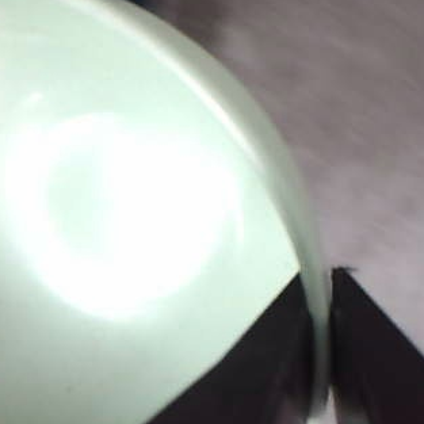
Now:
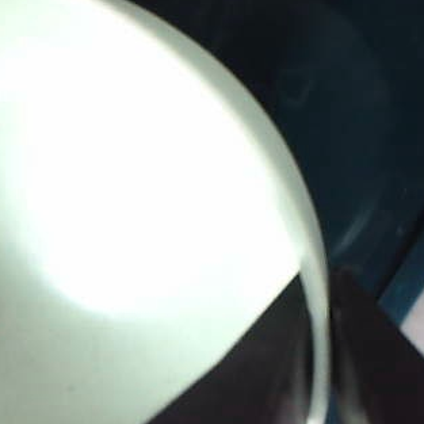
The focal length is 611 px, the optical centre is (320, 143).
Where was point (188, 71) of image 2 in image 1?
moved
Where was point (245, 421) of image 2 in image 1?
on the gripper
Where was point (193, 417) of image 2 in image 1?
on the gripper
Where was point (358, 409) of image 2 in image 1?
on the gripper
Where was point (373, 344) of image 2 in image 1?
on the gripper
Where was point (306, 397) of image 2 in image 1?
on the gripper
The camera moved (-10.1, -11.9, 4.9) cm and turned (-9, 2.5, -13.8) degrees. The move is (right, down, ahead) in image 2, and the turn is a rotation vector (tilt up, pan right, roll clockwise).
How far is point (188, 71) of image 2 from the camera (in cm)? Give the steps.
Match in image 1: it moved, so can't triangulate
Depth ≈ 9.7 cm
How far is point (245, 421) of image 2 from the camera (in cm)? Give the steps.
Match in image 1: it moves with the camera, so can't triangulate
Depth ≈ 7.3 cm
